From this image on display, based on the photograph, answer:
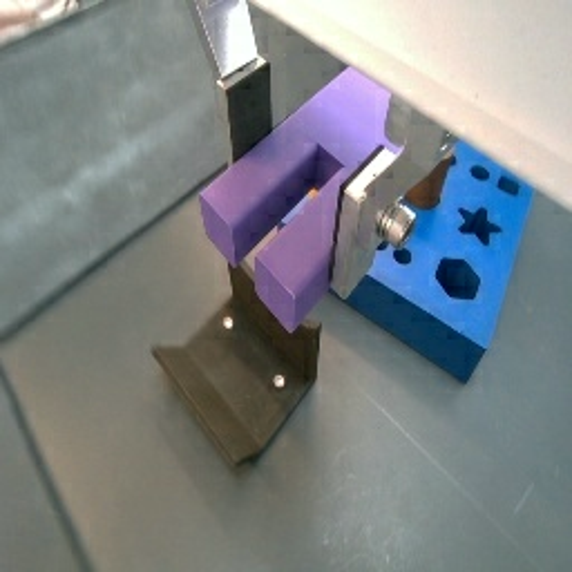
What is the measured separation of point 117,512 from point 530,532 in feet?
1.126

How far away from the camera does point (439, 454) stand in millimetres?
312

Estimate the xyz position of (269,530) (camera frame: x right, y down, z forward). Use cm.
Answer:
(-0.8, 15.2, 28.7)

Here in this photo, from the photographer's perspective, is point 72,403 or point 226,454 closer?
point 226,454

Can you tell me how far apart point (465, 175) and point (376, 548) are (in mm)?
330

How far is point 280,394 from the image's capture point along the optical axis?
1.105ft

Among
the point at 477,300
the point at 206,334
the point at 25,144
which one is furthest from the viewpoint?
the point at 25,144

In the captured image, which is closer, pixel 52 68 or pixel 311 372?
pixel 311 372

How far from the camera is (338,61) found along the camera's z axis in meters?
0.632

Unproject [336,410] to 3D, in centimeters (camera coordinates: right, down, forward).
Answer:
(5.5, 9.0, 33.5)

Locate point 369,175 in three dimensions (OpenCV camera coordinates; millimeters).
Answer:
(28, -26, 109)

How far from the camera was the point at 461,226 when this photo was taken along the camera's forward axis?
381 millimetres

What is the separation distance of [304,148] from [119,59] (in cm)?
41.1

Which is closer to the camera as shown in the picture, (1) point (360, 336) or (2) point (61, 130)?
(1) point (360, 336)

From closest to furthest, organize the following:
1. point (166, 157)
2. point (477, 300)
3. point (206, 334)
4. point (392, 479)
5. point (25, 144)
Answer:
point (392, 479)
point (477, 300)
point (206, 334)
point (25, 144)
point (166, 157)

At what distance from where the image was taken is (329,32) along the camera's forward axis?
3.13 inches

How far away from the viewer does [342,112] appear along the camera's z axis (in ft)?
0.548

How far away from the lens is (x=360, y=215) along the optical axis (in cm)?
11.0

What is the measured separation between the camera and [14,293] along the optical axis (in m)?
0.389

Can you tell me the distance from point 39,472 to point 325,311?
29.7cm

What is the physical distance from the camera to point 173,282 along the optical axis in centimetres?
41.7

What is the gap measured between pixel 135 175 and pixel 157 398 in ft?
0.759

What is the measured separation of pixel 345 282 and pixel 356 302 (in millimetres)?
257
